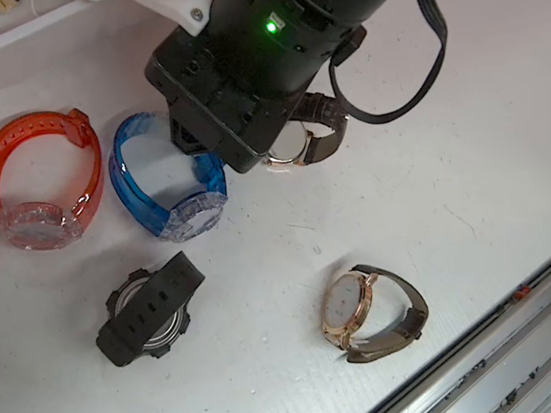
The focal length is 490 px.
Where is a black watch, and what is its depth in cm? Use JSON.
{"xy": [147, 310], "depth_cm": 23.8}
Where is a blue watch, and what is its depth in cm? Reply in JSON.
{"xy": [166, 184], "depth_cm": 31.6}
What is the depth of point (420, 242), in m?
0.363
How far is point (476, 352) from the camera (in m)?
0.353
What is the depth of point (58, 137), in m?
0.304
